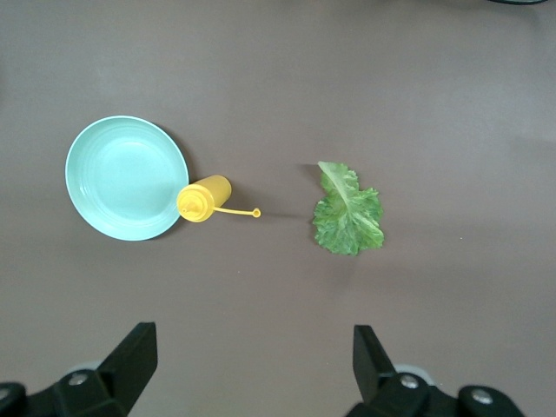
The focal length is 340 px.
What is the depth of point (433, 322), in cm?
59.0
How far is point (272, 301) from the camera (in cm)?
59.1
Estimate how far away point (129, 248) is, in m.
0.579
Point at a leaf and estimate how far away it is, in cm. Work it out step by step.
Pixel: (348, 215)
Edges: (346, 254), (353, 171)
Size in the image = √((353 − 346)² + (254 − 171)²) = 83 px
Physical size ≈ 13.8 cm
Depth = focal length × physical size / size in the image = 340 × 13.8 / 83 = 56.5 cm
